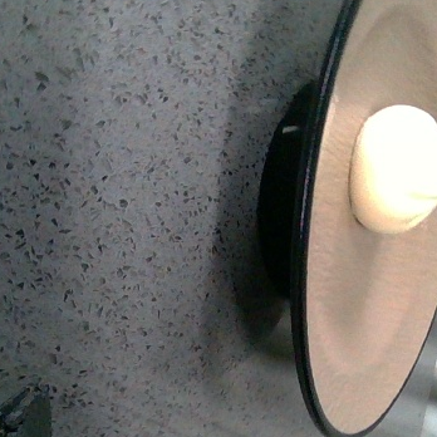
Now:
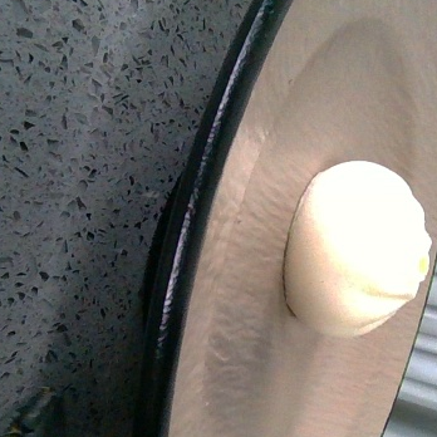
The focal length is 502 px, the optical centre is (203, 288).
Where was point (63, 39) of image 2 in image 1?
[214, 56]
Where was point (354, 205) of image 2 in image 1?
[395, 136]
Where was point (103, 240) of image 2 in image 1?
[237, 176]
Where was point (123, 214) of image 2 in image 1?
[246, 158]
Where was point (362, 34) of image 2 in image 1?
[392, 17]
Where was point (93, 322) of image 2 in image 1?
[234, 228]
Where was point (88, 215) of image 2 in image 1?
[229, 160]
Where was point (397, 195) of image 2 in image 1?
[425, 126]
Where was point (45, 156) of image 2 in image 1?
[209, 126]
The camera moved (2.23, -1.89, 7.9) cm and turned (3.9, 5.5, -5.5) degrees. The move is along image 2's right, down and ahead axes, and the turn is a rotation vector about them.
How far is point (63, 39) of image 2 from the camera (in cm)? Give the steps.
Same point in image 1: (214, 56)
Lens distortion: small
With the camera's turn undone = (214, 56) rotated by (-3.9, -5.5, 5.5) degrees = (186, 96)
Parallax in x = 186 − 63 = 123 px
Pixels from centre = 186 − 203 = -17 px
Depth = (focal length × move right − pixels from centre × move ahead) ÷ parallax = (502 × 2.23 − (-17) × 7.9) ÷ 123 = (1119.46 − (-134.3)) ÷ 123 = 1253.76 ÷ 123 = 10.2 cm
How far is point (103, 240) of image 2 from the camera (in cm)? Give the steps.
Same point in image 1: (237, 176)
Lens distortion: small
With the camera's turn undone = (237, 176) rotated by (-3.9, -5.5, 5.5) degrees = (197, 213)
Parallax in x = 197 − 103 = 94 px
Pixels from centre = 197 − 203 = -6 px
Depth = (focal length × move right − pixels from centre × move ahead) ÷ parallax = (502 × 2.23 − (-6) × 7.9) ÷ 94 = (1119.46 − (-47.4)) ÷ 94 = 1166.86 ÷ 94 = 12.4 cm
